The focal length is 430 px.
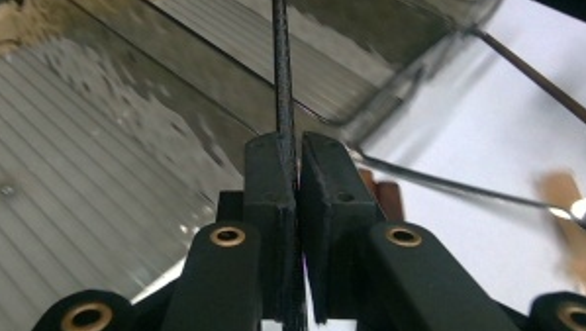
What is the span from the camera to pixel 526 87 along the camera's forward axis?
1.332 feet

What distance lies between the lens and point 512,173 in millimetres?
325

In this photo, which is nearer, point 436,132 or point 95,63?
point 95,63

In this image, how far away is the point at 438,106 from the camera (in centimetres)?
35.8

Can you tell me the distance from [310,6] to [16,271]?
0.306 m

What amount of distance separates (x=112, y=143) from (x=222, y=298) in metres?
0.226

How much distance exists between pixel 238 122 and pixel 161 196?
0.269ft

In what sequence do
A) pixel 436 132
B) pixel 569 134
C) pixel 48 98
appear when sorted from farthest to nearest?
pixel 569 134, pixel 436 132, pixel 48 98

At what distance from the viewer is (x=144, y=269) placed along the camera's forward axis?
213 mm

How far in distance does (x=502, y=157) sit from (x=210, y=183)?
0.740 ft

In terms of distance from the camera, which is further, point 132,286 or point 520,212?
point 520,212

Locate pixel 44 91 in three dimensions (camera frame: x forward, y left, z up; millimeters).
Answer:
(272, 169, 50)

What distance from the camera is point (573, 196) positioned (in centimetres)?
29.7

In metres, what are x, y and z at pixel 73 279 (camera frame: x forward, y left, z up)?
(0.201, 0.107, -0.056)

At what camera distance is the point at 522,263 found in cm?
27.3

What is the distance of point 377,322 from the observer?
0.072m

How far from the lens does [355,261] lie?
0.080 m

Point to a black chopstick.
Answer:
(279, 32)
